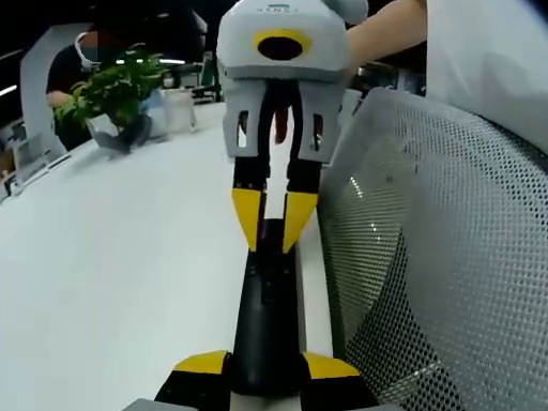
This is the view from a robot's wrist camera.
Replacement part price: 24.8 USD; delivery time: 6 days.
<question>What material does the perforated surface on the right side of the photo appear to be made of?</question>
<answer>Perforated metal or plastic mesh</answer>
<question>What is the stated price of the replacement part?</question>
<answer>24.8 USD</answer>
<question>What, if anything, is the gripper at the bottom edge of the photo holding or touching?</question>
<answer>The gripper appears to be holding an elongated black object between its yellow and black fingers.</answer>
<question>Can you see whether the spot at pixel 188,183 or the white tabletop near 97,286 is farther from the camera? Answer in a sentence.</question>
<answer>As for the spot at pixel 188,183 and the white tabletop near 97,286, the farther away is the spot at pixel 188,183.</answer>
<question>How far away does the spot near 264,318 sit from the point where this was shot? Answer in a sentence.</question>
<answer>Looking through the camera, the spot near 264,318 is about 121 mm away.</answer>
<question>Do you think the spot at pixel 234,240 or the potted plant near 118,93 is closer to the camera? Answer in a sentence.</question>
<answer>Of the two, the spot at pixel 234,240 and the potted plant near 118,93, the one nearest the camera is the spot at pixel 234,240.</answer>
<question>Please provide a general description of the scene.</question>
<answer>The photo shows an indoor space with a broad white surface, and robotic grippers with yellow and black fingers appear near a long black object. A grey mesh structure stands on the right. Green foliage and a person in dark clothing are visible in the background.</answer>
